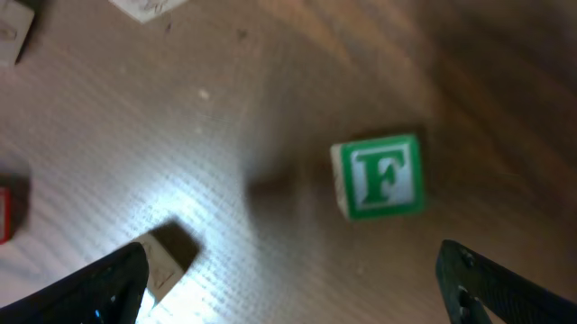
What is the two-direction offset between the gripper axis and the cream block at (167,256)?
The gripper should go 6.1 cm to the left and 3.6 cm down.
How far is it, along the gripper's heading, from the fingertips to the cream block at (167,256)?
4.3 cm.
